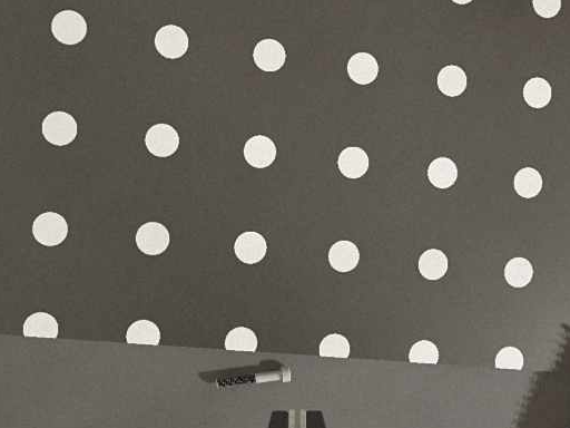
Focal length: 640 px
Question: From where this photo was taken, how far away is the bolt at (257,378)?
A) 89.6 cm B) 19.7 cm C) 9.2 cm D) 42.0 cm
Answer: B

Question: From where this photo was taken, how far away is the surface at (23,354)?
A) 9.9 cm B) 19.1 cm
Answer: B

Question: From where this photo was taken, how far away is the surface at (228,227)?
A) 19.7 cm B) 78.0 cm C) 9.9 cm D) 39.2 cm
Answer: A

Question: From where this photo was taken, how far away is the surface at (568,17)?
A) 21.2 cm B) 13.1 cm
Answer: A

